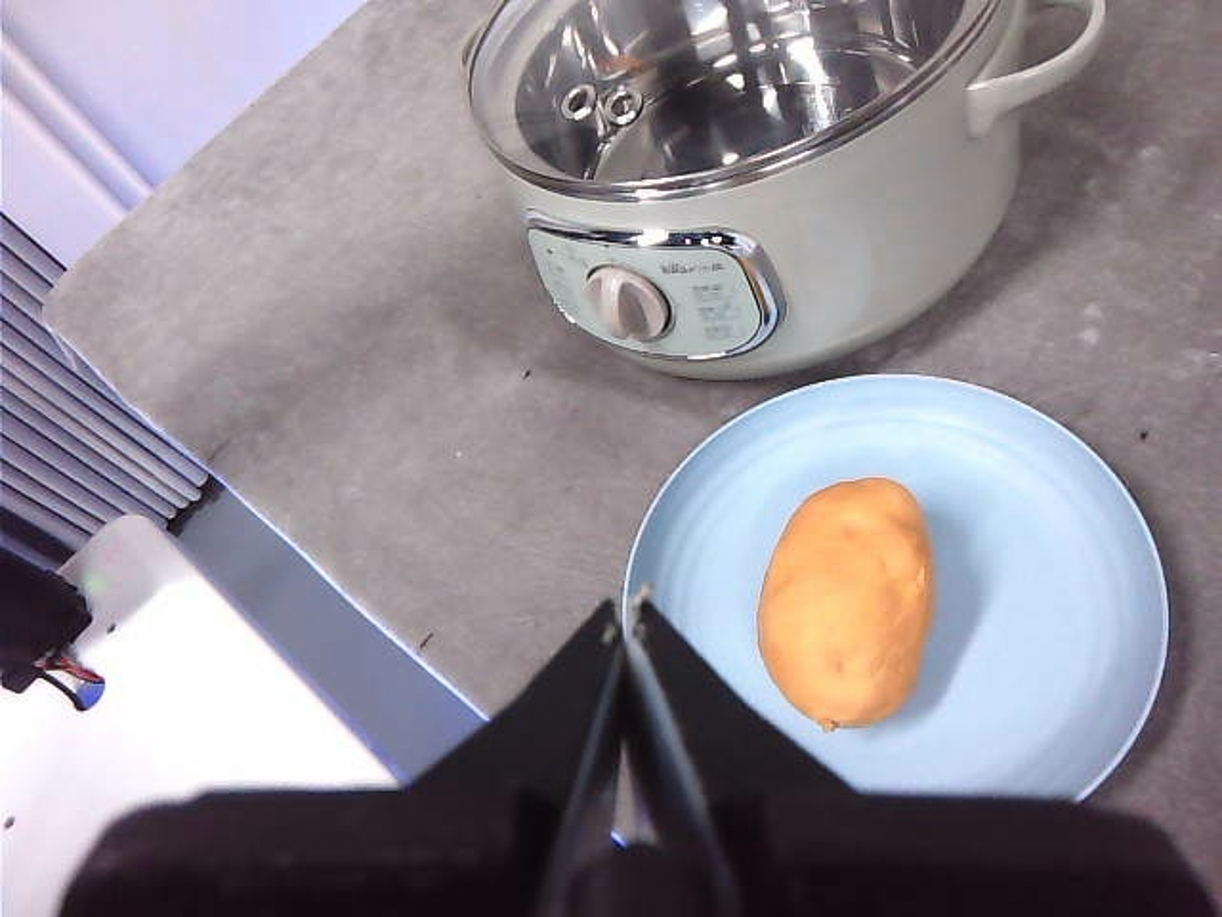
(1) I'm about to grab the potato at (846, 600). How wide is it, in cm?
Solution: approx. 6.0 centimeters
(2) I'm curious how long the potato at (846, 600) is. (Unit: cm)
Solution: approx. 8.8 centimeters
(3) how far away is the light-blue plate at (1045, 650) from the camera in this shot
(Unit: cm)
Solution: approx. 32.1 centimeters
